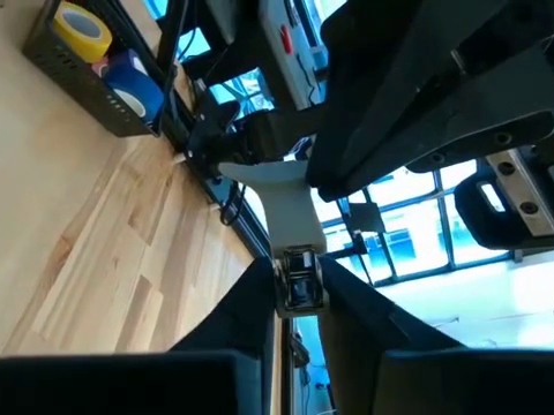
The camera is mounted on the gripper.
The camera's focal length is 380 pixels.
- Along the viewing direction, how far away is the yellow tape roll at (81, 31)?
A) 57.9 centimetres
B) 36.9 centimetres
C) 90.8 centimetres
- B)
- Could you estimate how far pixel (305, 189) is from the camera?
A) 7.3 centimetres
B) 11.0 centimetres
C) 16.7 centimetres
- B)
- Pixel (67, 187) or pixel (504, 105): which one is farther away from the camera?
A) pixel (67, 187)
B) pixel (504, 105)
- A)
